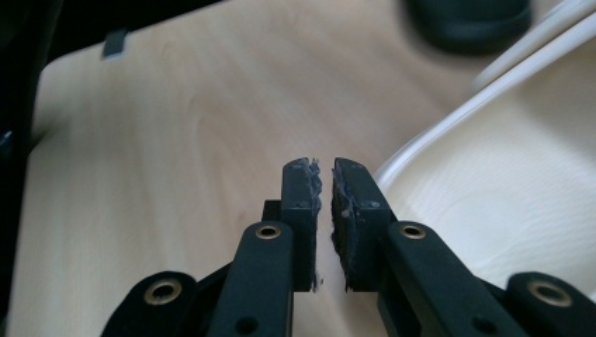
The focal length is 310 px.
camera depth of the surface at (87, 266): 16.8 centimetres
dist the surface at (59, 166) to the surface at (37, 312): 10.4 centimetres
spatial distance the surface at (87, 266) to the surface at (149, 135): 9.6 centimetres
